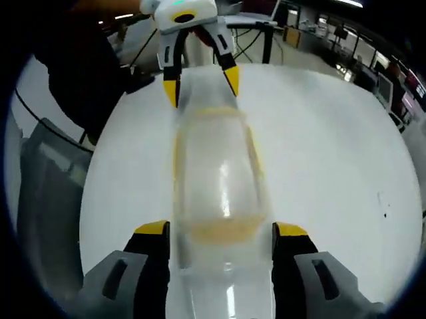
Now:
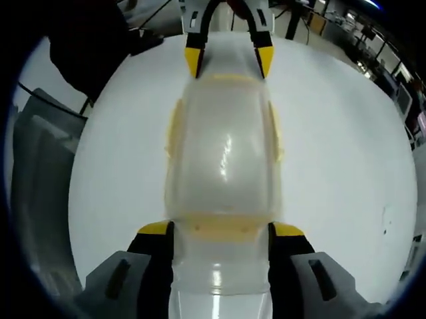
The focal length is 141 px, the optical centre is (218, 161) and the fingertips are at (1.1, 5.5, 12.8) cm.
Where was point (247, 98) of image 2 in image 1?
[231, 127]
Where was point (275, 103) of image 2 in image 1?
[252, 126]
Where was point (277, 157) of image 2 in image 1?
[259, 169]
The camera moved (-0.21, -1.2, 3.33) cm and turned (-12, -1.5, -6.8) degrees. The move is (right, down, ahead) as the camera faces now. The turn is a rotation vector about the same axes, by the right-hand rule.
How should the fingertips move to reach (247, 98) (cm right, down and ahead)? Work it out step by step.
Same point in image 1: (231, 127)
Lens distortion: small
Corrected for the turn = (231, 127) rotated by (12, 1.5, 6.8) degrees = (242, 96)
Disparity in x = 242 - 247 = -5 px, too small to triangulate
Depth by eye ≈ 16.6 cm
Right of the camera ≈ 3.7 cm
Down from the camera ≈ -8.2 cm
Offset = (right, down, depth) - fingertips = (3.7, -8.2, 16.6) - (1.1, 5.5, 12.8) = (2.6, -13.7, 3.8) cm
Between the fingers? no
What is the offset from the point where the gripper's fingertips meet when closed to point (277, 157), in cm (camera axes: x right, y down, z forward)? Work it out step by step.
Same point in image 1: (259, 169)
Lens distortion: too large to triangulate
Depth by eye ≈ 14.1 cm
Right of the camera ≈ 6.3 cm
Down from the camera ≈ -0.5 cm
Offset = (right, down, depth) - fingertips = (6.3, -0.5, 14.1) - (1.1, 5.5, 12.8) = (5.2, -6.0, 1.3) cm
Between the fingers? no
